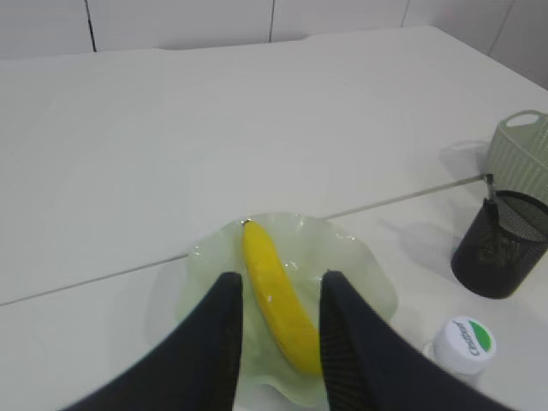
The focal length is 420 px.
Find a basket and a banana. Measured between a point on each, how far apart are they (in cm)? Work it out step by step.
Basket: pixel (518, 149), depth: about 59.4 cm
Banana: pixel (294, 331), depth: about 40.2 cm
Offset across the image: about 37.6 cm
Depth offset = 59.4 - 40.2 = 19.2 cm
Straight-line distance = sqrt(offset across the image^2 + depth offset^2) = sqrt(37.6^2 + 19.2^2) = 42.2 cm
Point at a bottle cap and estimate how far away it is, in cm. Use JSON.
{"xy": [465, 347], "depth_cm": 25.2}
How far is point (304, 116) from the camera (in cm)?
78.4
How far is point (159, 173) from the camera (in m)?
0.626
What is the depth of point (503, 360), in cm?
44.4
